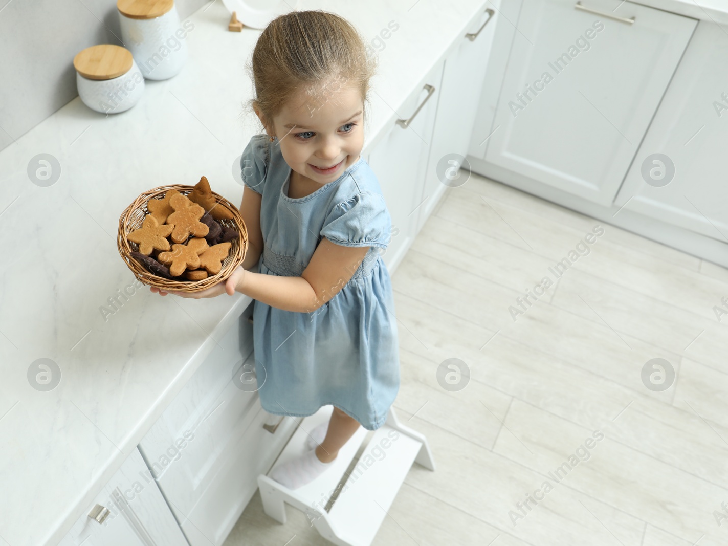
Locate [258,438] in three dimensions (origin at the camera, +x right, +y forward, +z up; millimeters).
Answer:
(-224, 1275, -350)

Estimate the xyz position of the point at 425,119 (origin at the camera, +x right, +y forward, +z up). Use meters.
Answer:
(0.15, 1.46, 0.37)

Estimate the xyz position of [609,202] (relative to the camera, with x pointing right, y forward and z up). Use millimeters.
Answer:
(801, 1993, 230)

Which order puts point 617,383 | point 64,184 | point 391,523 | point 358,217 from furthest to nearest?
point 617,383, point 391,523, point 64,184, point 358,217

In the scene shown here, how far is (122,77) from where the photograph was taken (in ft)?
3.64

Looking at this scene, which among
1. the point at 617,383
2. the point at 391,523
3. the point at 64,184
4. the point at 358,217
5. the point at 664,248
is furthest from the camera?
the point at 664,248

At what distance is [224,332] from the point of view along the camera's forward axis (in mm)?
876

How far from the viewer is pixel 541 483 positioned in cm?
150

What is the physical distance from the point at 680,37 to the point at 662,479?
1130 mm

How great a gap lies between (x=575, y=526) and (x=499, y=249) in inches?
34.1

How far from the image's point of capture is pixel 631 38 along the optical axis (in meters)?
1.64

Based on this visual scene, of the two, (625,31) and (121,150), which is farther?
(625,31)

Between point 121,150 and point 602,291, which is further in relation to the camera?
point 602,291

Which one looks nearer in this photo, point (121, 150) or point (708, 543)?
point (121, 150)

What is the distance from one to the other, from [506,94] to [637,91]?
0.39 metres

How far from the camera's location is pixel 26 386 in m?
0.77

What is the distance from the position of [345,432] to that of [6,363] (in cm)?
71

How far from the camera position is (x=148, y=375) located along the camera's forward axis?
79 cm

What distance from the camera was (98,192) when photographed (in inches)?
39.9

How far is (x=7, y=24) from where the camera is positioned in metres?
1.00

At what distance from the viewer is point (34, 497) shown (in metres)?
0.68

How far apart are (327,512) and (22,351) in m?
0.78

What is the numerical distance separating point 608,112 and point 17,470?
173cm
